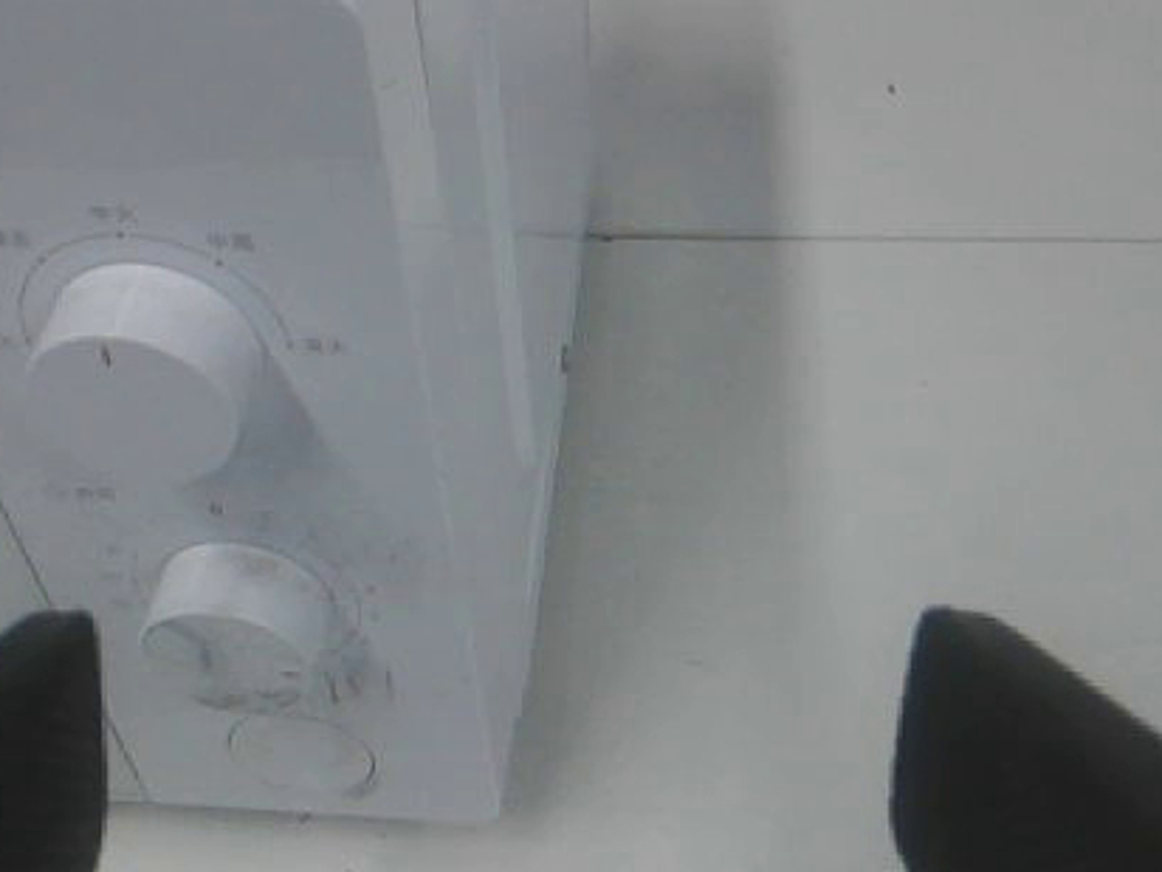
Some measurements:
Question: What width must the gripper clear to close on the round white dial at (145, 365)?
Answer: 3.5 cm

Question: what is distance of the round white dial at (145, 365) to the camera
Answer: 23.0 cm

